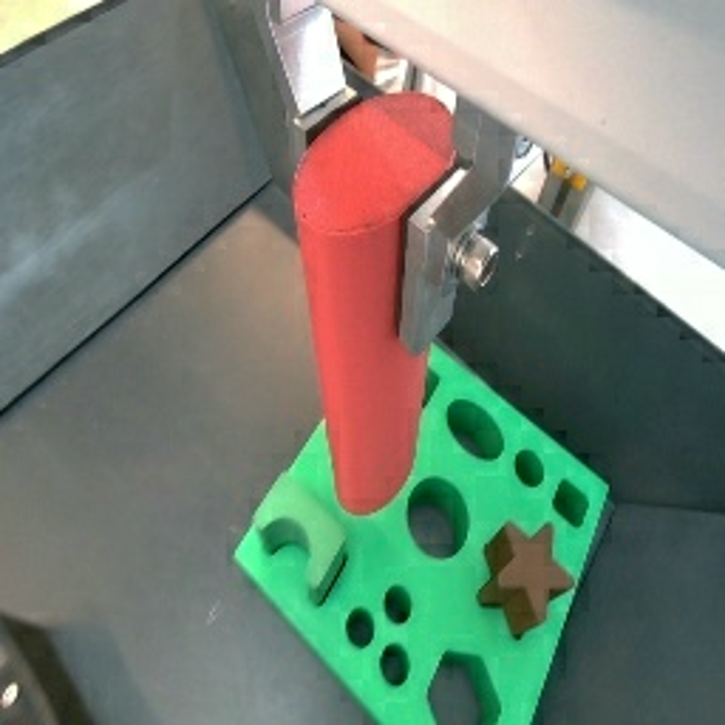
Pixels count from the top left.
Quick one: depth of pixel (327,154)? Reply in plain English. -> The range from the camera to pixel (327,154) is 5.2 inches.
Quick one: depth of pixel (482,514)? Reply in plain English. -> The range from the camera to pixel (482,514) is 14.6 inches.
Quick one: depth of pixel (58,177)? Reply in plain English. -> The range from the camera to pixel (58,177) is 17.9 inches.
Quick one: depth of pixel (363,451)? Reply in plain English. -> The range from the camera to pixel (363,451) is 7.5 inches.
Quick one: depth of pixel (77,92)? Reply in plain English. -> The range from the camera to pixel (77,92) is 18.2 inches.
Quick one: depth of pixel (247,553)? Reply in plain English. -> The range from the camera to pixel (247,553) is 13.7 inches.
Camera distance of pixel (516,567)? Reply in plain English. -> Pixel (516,567) has a depth from the camera of 12.0 inches.
